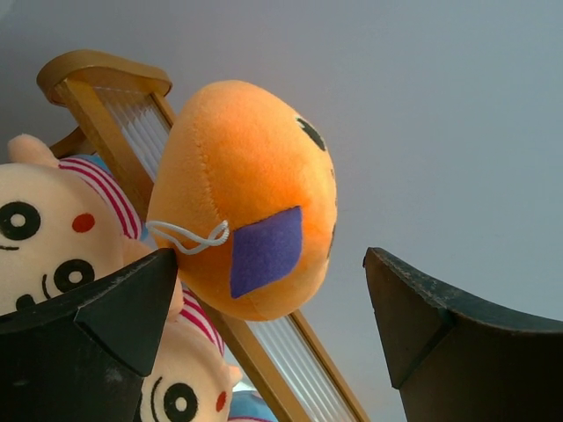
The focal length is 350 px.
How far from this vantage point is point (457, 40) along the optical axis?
302 millimetres

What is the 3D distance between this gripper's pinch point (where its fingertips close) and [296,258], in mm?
18

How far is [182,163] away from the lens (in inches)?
5.28

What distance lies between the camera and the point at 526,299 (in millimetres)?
554

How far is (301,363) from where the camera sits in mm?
277

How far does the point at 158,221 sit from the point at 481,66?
32.7 centimetres

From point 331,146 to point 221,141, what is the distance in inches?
9.50

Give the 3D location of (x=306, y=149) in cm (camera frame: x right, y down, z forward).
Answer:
(0.9, -2.7, 13.9)

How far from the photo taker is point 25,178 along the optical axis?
0.199 metres

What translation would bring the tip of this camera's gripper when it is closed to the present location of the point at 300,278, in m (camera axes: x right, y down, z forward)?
(0.012, 0.009, -0.010)

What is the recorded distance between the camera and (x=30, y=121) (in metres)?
0.310

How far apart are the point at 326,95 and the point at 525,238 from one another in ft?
1.151

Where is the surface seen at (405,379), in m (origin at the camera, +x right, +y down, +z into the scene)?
(0.037, 0.050, 0.104)

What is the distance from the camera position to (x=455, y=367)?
0.240 ft

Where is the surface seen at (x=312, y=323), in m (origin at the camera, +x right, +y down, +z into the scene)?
(0.046, 0.173, 0.555)

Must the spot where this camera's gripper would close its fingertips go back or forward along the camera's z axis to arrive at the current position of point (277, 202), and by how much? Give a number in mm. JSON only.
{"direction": "back", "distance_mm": 19}

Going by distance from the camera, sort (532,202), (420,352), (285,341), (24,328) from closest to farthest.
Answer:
(24,328) → (420,352) → (285,341) → (532,202)

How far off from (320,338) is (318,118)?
393 millimetres

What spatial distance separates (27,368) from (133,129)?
0.194 metres

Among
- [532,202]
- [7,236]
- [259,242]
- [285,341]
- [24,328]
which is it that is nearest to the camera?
[24,328]

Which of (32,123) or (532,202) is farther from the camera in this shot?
(532,202)

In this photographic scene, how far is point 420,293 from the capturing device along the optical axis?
92mm

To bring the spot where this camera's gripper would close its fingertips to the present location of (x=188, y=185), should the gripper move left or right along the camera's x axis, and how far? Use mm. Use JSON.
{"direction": "left", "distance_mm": 31}

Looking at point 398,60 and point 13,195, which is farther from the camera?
point 398,60

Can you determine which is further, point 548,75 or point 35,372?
point 548,75

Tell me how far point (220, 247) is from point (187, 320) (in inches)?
6.17

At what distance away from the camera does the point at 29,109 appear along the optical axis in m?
0.304
